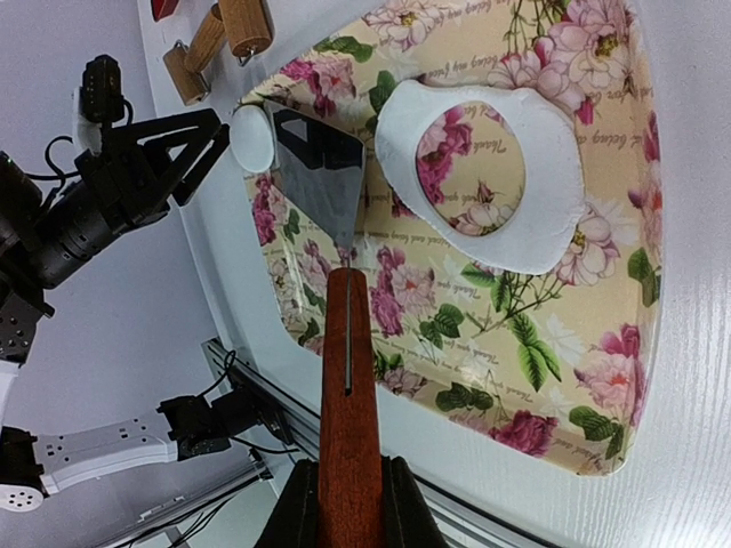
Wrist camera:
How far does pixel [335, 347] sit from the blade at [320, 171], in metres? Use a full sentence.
The distance of the blade at [320, 171] from pixel [335, 347] is about 0.143 metres.
